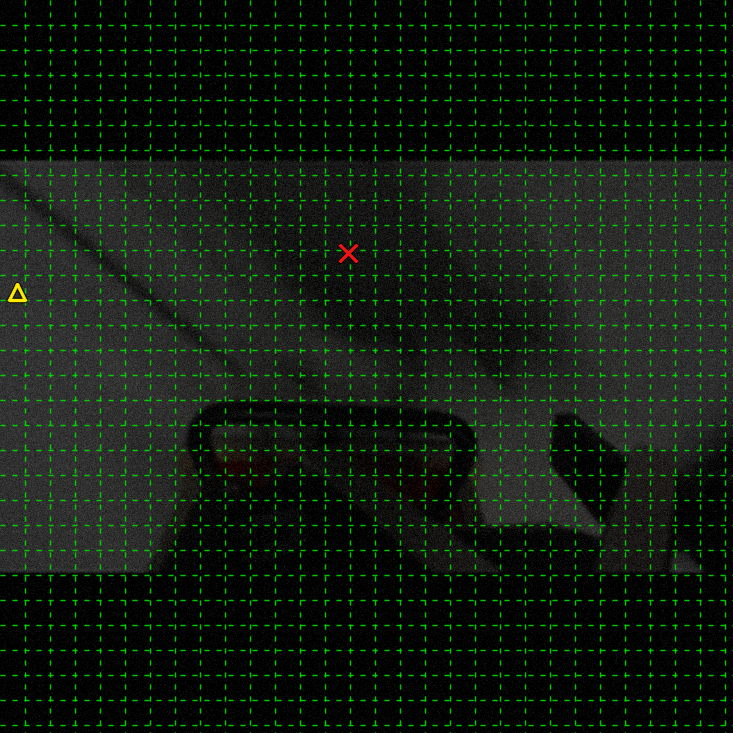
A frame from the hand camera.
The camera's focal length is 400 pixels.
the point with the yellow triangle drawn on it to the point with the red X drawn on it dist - 13.1 cm
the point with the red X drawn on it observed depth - 15.2 cm
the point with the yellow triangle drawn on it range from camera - 15.5 cm
